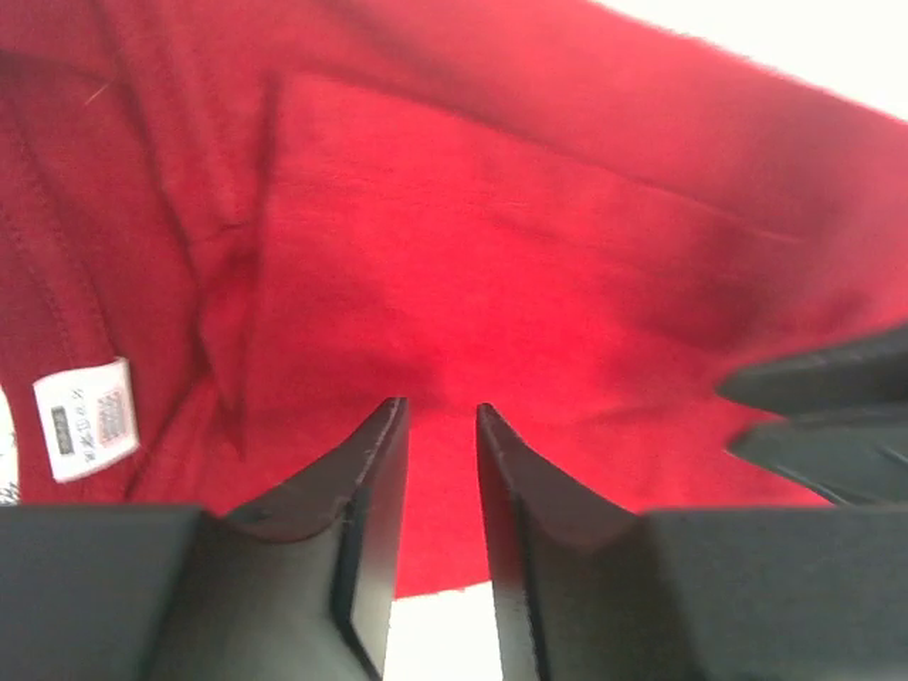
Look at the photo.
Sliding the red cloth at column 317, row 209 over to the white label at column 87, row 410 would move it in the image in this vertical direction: down.
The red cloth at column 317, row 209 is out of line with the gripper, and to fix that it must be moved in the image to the right.
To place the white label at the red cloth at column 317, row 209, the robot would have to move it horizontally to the right in the image.
